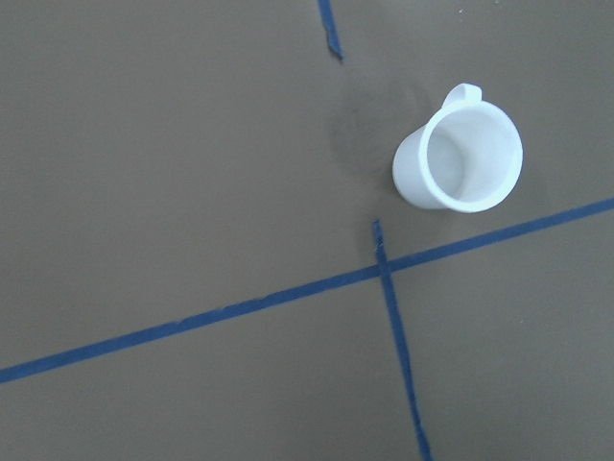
Q: Next: depth of the spot at 441,401 minus depth of the spot at 13,221. Answer in cm. Just the number.
A: 5
Q: The spot at 315,164 from the spot at 310,441, distance (cm)? Just the number.
A: 22
Q: what is distance of the spot at 77,366 to the camera
Answer in cm. Just the number.
A: 33
Q: Can you tell how far the spot at 310,441 is from the camera (cm)? Just the number.
A: 36
Q: Distance of the spot at 442,64 from the lens (cm)? Just the number.
A: 39
Q: please estimate depth for the spot at 315,164
Answer in cm. Just the number.
A: 36
Q: What's the distance from my viewpoint to the spot at 176,56 (cm)? Just the number.
A: 35
